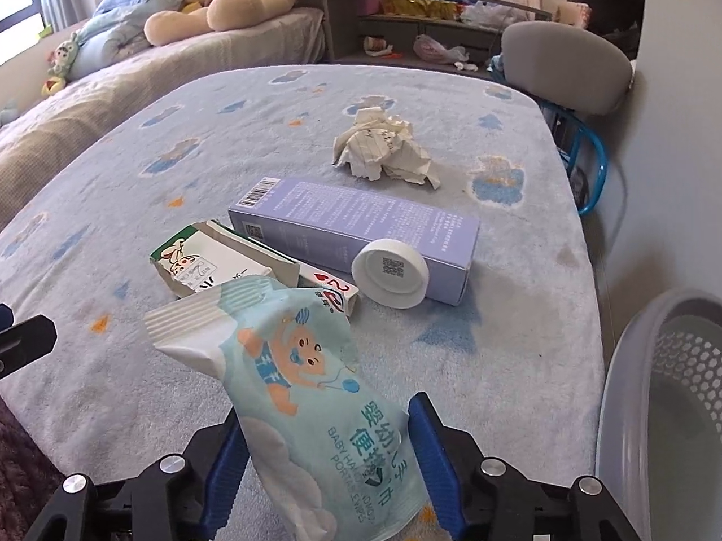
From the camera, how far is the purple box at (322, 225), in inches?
7.3 in.
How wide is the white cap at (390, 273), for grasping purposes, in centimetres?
3.9 cm.
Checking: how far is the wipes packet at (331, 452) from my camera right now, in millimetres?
99 mm.
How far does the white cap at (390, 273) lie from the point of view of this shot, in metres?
0.173 m.
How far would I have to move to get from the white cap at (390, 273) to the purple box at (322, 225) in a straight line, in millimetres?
47 mm.
